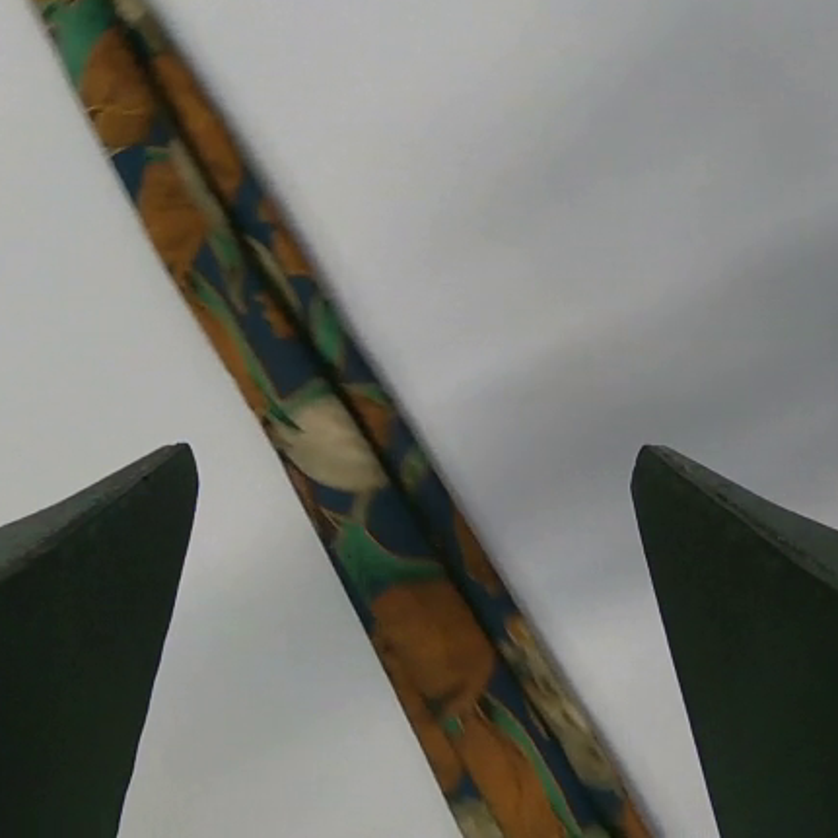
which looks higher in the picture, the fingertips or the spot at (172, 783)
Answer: the fingertips
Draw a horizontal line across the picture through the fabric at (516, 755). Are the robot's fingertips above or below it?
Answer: above
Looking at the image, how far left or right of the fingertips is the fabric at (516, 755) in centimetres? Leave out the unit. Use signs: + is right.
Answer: 3.7
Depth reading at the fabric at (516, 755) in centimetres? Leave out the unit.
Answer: 27.2
